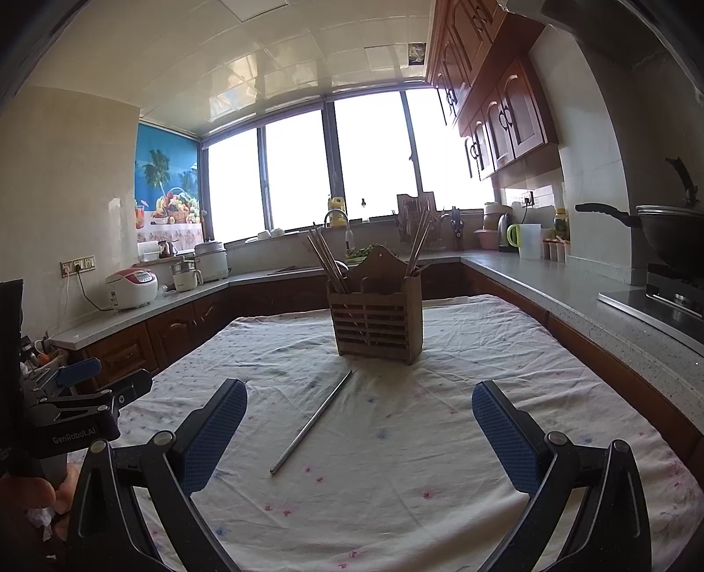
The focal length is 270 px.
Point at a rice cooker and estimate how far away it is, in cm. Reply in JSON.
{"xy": [211, 257], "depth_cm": 181.7}
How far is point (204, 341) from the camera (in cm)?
134.8
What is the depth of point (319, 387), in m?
0.38
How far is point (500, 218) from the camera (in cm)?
137.9
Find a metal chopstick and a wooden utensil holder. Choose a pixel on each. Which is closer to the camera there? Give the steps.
Metal chopstick: at (299, 438), depth ≈ 26.8 cm
Wooden utensil holder: at (372, 324), depth ≈ 43.5 cm
Depths: 26.8 < 43.5
Closer: metal chopstick
